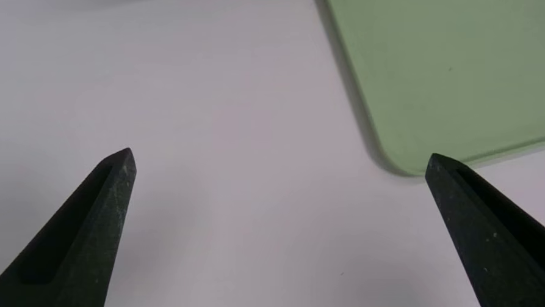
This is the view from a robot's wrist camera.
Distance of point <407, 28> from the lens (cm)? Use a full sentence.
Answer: From the viewpoint of this photo, point <407, 28> is 37 centimetres away.
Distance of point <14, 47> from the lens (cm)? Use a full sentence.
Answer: From the viewpoint of this photo, point <14, 47> is 34 centimetres away.
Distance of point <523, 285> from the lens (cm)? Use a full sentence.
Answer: From the viewpoint of this photo, point <523, 285> is 8 centimetres away.
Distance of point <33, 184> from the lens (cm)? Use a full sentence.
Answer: From the viewpoint of this photo, point <33, 184> is 31 centimetres away.
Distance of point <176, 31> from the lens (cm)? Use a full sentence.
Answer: From the viewpoint of this photo, point <176, 31> is 36 centimetres away.
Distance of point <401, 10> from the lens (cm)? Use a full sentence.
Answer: From the viewpoint of this photo, point <401, 10> is 37 centimetres away.
